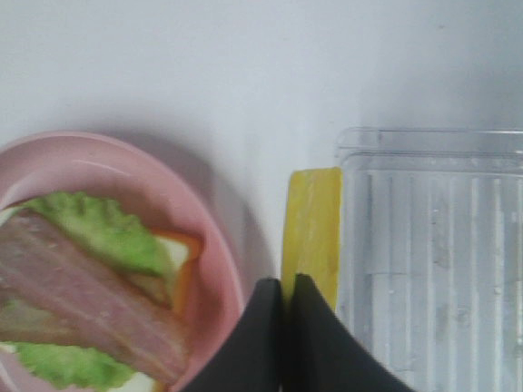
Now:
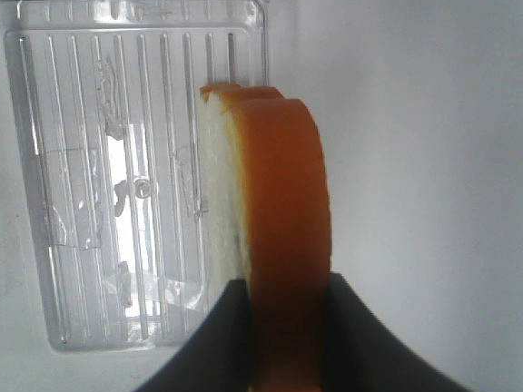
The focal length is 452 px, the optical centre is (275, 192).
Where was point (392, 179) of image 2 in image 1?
out of view
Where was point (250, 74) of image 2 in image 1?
out of view
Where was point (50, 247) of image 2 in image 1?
hidden
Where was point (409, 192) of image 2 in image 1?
out of view
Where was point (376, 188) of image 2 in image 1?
out of view
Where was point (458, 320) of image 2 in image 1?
out of view
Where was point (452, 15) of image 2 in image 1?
out of view
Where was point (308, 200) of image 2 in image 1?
moved
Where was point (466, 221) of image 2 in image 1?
out of view
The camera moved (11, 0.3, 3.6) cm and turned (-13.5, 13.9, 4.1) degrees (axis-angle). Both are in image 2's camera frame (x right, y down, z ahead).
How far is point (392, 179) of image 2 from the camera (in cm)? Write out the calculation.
Match in image 1: out of view, so can't triangulate
Depth ≈ 24.6 cm
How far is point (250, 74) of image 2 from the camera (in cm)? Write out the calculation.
Match in image 1: out of view, so can't triangulate
Depth ≈ 22.9 cm
